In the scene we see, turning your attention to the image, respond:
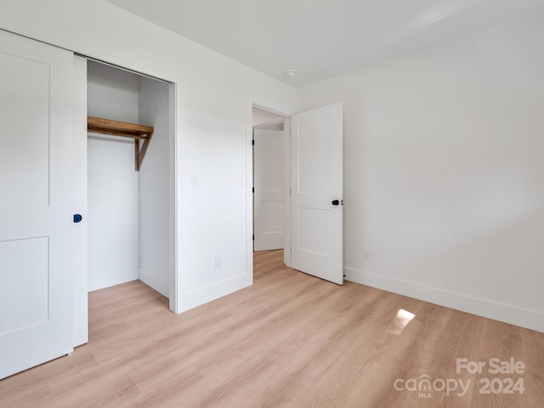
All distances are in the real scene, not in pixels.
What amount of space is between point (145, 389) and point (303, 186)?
8.22 feet

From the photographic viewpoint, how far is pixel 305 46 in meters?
2.41

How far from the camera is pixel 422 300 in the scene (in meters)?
2.50

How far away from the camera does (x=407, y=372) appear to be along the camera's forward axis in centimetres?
153

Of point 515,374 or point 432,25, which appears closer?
point 515,374

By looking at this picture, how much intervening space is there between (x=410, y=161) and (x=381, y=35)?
119 centimetres

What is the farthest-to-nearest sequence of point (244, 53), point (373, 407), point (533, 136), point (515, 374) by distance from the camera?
point (244, 53) > point (533, 136) > point (515, 374) > point (373, 407)

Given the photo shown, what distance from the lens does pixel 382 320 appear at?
2.14 m

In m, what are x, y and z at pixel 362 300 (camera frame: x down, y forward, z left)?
(0.96, 2.51, -0.90)

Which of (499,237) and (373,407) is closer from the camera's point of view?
(373,407)

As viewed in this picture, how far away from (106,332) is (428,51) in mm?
3725

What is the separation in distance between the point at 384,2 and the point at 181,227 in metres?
2.36

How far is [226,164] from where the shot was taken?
263cm

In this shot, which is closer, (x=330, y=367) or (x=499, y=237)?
(x=330, y=367)

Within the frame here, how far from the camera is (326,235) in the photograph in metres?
3.03

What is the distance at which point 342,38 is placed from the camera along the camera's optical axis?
2.28 meters

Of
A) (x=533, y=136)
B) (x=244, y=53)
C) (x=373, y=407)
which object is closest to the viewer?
(x=373, y=407)

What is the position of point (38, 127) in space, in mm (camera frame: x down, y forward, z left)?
(-475, 1565, 1439)

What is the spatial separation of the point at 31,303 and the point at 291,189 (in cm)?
268

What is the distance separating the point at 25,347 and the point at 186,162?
1619mm

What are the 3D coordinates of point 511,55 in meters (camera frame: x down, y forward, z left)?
(-1.20, 2.06, -1.94)

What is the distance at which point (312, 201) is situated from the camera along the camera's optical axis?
315cm

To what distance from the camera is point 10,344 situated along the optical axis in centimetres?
149
